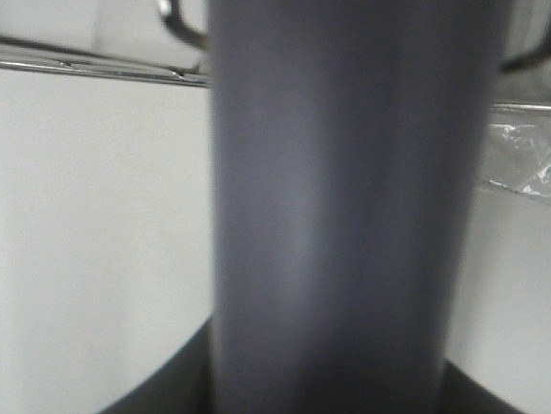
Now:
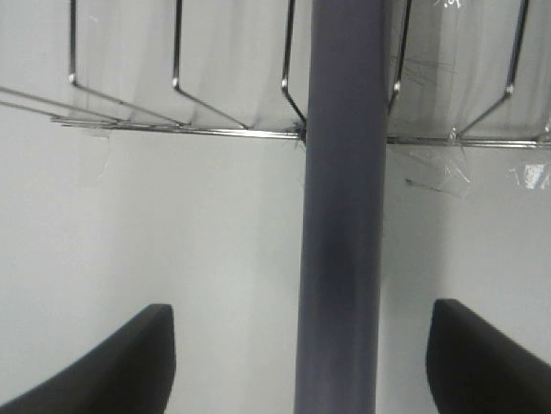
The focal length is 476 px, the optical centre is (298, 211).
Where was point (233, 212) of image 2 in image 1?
[174, 209]
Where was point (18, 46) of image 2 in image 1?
out of view
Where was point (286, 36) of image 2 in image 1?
out of view
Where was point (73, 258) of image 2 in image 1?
out of view
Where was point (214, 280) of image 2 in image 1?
[151, 308]
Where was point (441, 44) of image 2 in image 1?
out of view
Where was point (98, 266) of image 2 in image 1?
out of view
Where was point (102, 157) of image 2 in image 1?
out of view
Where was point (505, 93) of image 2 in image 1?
out of view
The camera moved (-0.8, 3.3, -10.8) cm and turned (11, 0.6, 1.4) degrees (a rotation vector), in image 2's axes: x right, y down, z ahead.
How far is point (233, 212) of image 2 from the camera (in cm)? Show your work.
Same point in image 1: (174, 209)
Lens distortion: small
With the camera's turn undone = (174, 209) rotated by (-11, -0.6, -1.4) degrees = (167, 305)
Disparity in y = 305 - 212 = 93 px
Pixels from centre = 305 - 211 = 94 px
Depth = (focal length · move down - pixels from centre · move ahead) / disparity = (476 · 3.3 - 94 · (-10.8)) / 93 = (1570.8 - (-1015.2)) / 93 = 2586 / 93 = 27.8 cm
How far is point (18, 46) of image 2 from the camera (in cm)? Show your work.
Same point in image 1: out of view, so can't triangulate
Estimated depth ≈ 28.2 cm
